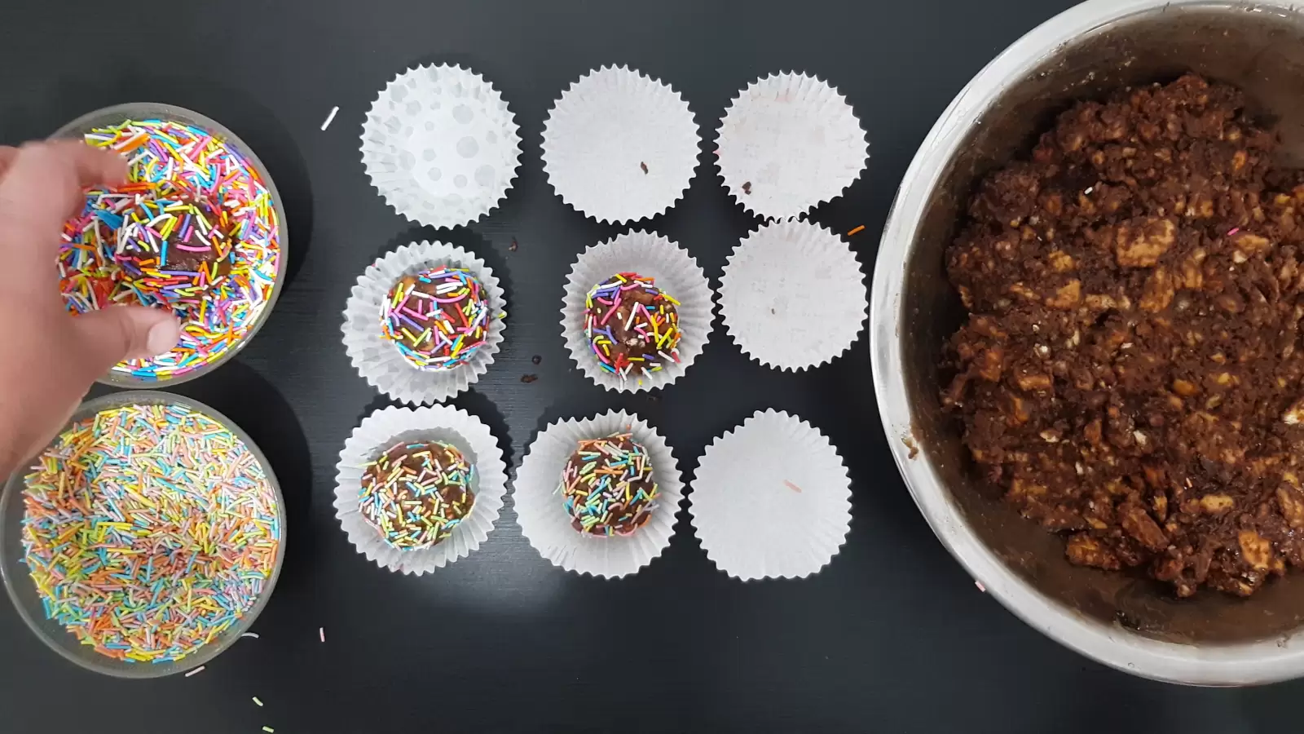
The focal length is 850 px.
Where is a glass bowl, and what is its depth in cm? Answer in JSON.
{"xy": [253, 160], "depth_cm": 30.7}
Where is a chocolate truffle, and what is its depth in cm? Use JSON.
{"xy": [174, 247], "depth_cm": 29.5}
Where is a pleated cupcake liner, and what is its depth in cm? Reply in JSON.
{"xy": [420, 431], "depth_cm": 32.4}
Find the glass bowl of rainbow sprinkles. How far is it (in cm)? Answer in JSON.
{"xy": [178, 236], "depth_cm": 29.6}
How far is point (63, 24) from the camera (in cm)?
32.1
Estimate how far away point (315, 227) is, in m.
0.33
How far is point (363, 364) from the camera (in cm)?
31.8
